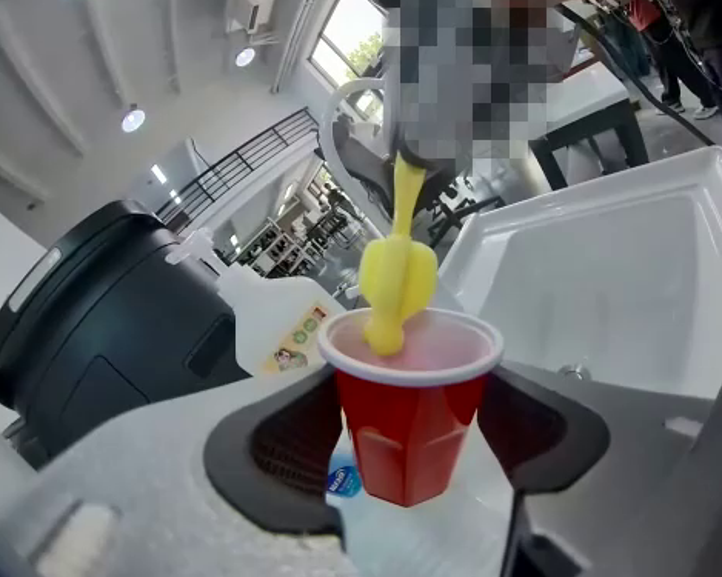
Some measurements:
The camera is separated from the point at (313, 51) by 149.1 in.
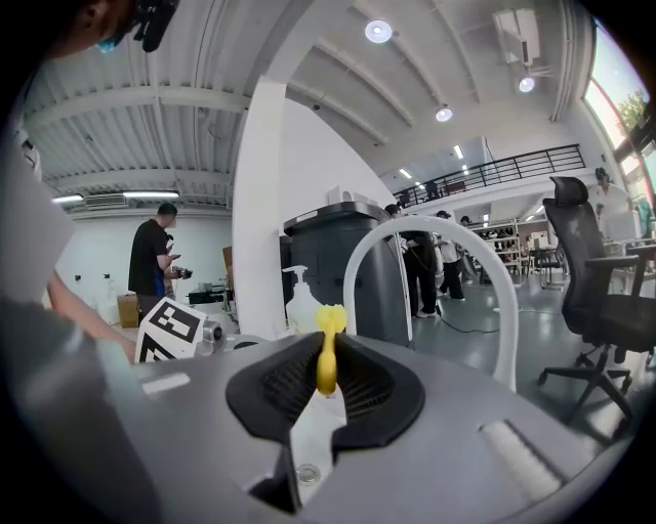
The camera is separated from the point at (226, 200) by 118.0 in.
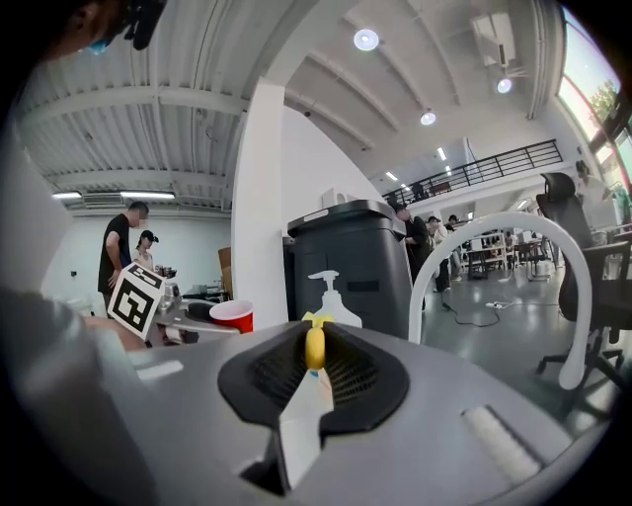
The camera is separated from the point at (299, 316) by 29.1 in.
